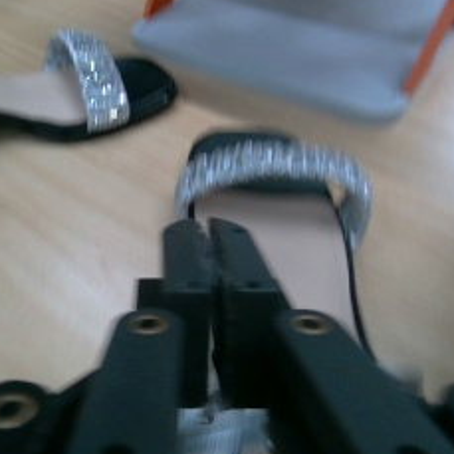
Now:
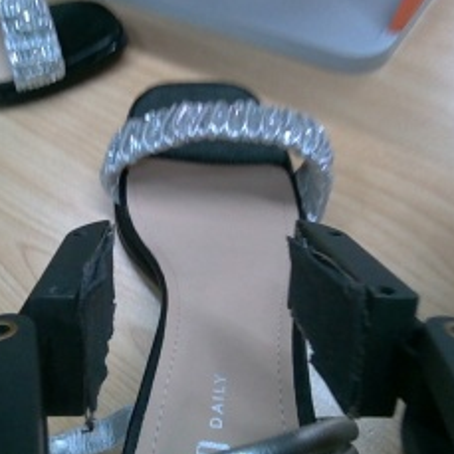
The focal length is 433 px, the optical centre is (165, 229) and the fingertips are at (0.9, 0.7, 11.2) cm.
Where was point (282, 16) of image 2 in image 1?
[310, 78]
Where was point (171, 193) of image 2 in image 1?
[234, 217]
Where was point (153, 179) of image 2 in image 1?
[217, 206]
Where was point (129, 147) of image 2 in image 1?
[205, 178]
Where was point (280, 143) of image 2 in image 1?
[332, 177]
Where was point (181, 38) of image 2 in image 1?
[224, 92]
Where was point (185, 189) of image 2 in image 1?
[246, 215]
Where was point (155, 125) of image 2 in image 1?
[226, 162]
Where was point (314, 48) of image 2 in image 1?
[340, 106]
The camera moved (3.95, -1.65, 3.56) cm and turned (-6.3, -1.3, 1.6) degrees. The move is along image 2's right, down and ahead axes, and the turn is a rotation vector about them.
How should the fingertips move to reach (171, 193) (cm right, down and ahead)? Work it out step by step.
Same point in image 1: (234, 217)
Lens distortion: small
Without the rotation = (234, 217) rotated by (6.3, 1.3, -1.6) degrees = (244, 167)
Parallax in x = 244 − 171 = 73 px
Pixels from centre = 244 − 165 = 79 px
Depth = (focal length × move right − pixels from centre × move ahead) / parallax = (433 × 3.95 − 79 × 3.56) / 73 = (1710.35 − 281.24) / 73 = 1429.11 / 73 = 19.6 cm
Right of the camera = (x − centre x) × depth / focal length = (171 − 165) × 19.6 / 433 = 0.3 cm
Down from the camera = (y − centre y) × depth / focal length = (193 − 229) × 19.6 / 433 = -1.6 cm
Offset = (right, down, depth) − fingertips = (0.3, -1.6, 19.6) − (0.9, 0.7, 11.2) = (-0.6, -2.3, 8.4) cm
Is that point where the fingertips would close? no
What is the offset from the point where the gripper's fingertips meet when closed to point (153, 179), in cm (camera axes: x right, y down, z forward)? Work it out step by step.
Same point in image 1: (217, 206)
Lens distortion: small
Without the rotation = (217, 206) rotated by (6.3, 1.3, -1.6) degrees = (226, 156)
Parallax in x = 226 − 153 = 73 px
Pixels from centre = 226 − 165 = 61 px
Depth = (focal length × move right − pixels from centre × move ahead) / parallax = (433 × 3.95 − 61 × 3.56) / 73 = (1710.35 − 217.16) / 73 = 1493.19 / 73 = 20.5 cm
Right of the camera = (x − centre x) × depth / focal length = (153 − 165) × 20.5 / 433 = -0.6 cm
Down from the camera = (y − centre y) × depth / focal length = (179 − 229) × 20.5 / 433 = -2.4 cm
Offset = (right, down, depth) − fingertips = (-0.6, -2.4, 20.5) − (0.9, 0.7, 11.2) = (-1.5, -3.1, 9.3) cm
Is that point where the fingertips would close? no
